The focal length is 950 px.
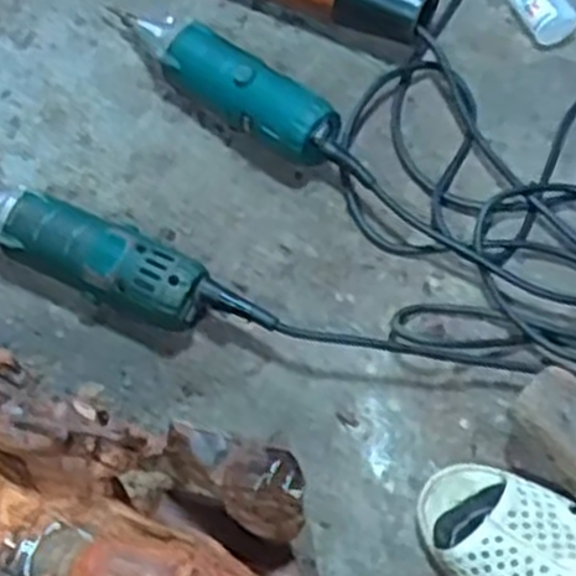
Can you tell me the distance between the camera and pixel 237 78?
70.5 cm

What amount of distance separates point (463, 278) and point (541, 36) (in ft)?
0.769

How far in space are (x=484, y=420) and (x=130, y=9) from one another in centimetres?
45.0

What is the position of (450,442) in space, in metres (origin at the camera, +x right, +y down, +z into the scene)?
(0.111, 0.105, 0.646)

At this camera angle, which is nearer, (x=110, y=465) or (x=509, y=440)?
(x=110, y=465)

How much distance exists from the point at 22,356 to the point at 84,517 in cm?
21.5

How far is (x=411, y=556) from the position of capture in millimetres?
609

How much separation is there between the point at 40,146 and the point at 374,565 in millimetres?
410

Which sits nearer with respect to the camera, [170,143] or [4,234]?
[4,234]

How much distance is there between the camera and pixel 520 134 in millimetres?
751

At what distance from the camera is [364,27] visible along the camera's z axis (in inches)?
30.13

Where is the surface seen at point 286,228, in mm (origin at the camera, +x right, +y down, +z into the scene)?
(-1, -44, 710)

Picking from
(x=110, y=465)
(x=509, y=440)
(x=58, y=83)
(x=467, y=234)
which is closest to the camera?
(x=110, y=465)

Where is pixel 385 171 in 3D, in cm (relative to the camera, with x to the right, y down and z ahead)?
(7.5, -8.9, 73.1)

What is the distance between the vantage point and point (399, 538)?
614 millimetres

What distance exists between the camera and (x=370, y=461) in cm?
63.9

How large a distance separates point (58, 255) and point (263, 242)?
5.81 inches

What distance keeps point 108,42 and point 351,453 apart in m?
0.403

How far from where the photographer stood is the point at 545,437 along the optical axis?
57.5 centimetres

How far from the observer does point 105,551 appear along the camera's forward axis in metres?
0.445

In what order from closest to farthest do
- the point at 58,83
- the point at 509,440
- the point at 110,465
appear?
the point at 110,465 < the point at 509,440 < the point at 58,83

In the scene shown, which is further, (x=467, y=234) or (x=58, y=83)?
(x=58, y=83)

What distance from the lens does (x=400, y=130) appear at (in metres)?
0.753
